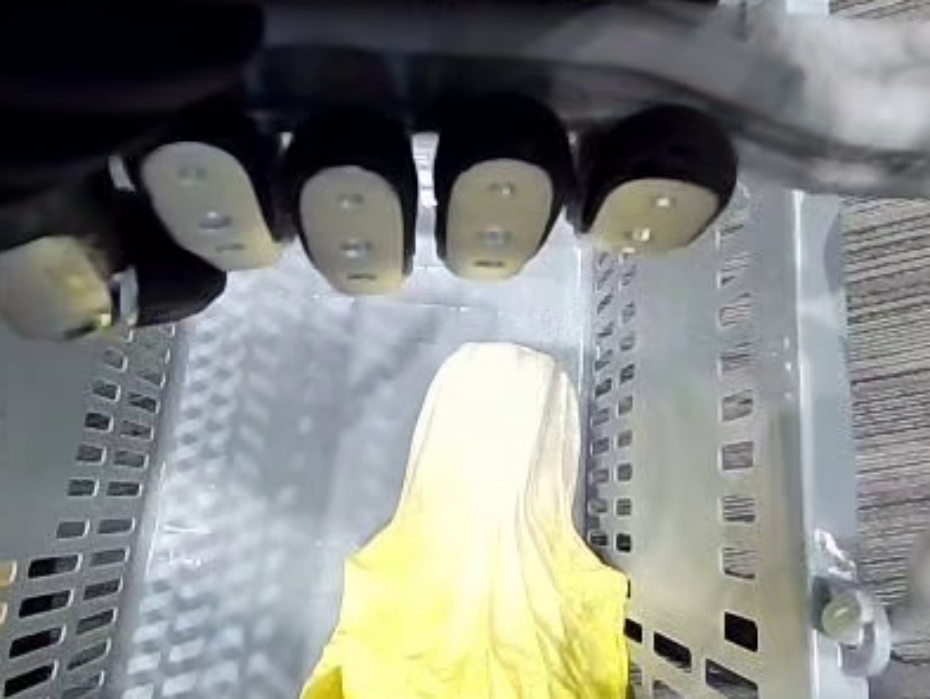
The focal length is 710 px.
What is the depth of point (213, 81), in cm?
6.5
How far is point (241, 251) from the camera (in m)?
0.095
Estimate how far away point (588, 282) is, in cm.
34.4
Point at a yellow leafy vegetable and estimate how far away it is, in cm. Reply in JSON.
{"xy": [470, 664], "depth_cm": 27.5}
